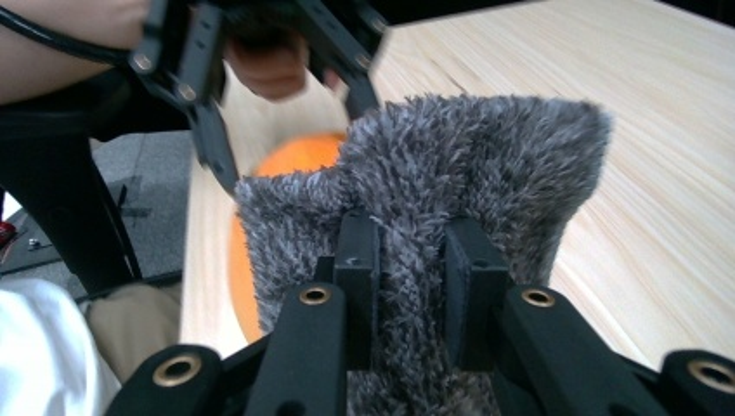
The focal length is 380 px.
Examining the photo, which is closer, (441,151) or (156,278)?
(441,151)

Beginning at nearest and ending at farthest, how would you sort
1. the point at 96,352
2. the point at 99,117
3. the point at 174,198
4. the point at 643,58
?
the point at 96,352 < the point at 99,117 < the point at 643,58 < the point at 174,198

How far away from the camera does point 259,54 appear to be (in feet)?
0.683

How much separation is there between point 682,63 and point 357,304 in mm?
481

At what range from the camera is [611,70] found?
385mm

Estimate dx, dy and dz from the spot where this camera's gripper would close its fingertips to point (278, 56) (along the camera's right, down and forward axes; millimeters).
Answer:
(-58, -94, 98)

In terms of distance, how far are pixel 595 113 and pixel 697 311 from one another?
0.183 metres

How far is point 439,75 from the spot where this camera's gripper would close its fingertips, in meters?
0.333

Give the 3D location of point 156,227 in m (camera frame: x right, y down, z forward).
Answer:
(-0.698, 0.062, 1.247)

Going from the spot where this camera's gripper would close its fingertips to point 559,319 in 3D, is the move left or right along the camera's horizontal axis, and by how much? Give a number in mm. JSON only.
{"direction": "right", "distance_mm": 23}

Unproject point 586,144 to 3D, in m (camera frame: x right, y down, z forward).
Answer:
(0.051, -0.015, 0.087)

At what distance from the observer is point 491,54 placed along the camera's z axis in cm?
42.7

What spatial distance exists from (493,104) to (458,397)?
2.70 inches

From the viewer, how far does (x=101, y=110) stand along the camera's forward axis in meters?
0.320

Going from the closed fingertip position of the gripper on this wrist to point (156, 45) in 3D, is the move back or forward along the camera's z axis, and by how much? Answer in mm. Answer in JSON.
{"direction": "forward", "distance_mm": 50}

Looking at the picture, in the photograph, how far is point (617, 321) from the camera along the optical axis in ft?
0.651

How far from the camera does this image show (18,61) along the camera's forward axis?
261 millimetres

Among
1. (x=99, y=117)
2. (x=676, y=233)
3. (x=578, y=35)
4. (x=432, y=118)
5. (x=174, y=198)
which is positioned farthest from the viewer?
(x=174, y=198)

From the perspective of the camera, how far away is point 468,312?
0.239 feet

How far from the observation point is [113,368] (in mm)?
279

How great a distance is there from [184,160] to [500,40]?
4.496 ft

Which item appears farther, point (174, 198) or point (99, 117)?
point (174, 198)

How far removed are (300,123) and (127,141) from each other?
160.6 centimetres

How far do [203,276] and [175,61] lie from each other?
5.20 inches

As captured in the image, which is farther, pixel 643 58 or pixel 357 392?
pixel 643 58

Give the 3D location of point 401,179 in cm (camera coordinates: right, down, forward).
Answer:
(0.8, -0.7, 8.3)

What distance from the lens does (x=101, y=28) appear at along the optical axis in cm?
25.2
